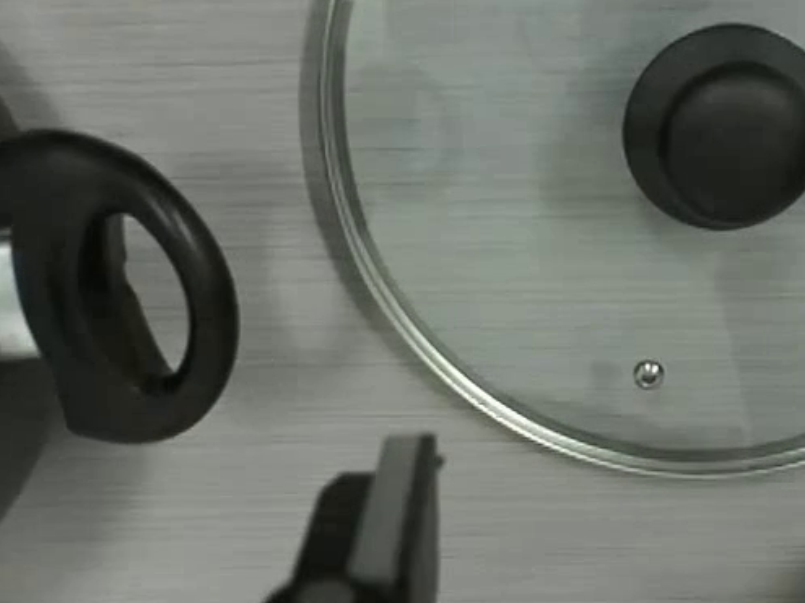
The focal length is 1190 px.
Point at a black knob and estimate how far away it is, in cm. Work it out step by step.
Position in the image: (731, 117)
Edges: (682, 37), (772, 216)
Size in the image = sqrt((772 - 682)^2 + (216 - 37)^2) = 200 px
Real size ≈ 5.7 cm
Distance = focal length * real size / size in the image = 1190 * 5.7 / 200 = 33.9 cm
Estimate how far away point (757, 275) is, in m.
0.401
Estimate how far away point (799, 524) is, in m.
0.437
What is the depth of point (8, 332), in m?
0.307
